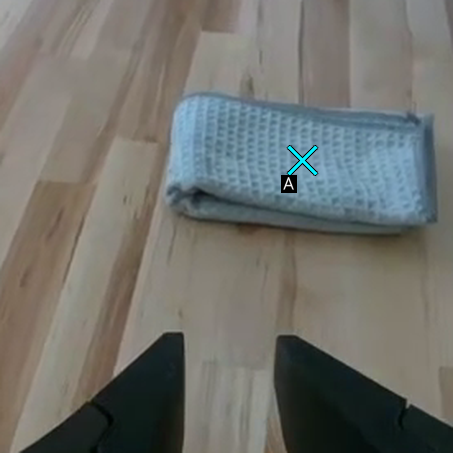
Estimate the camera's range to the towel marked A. approximately 40.9 cm
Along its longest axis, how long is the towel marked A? approximately 19.5 cm
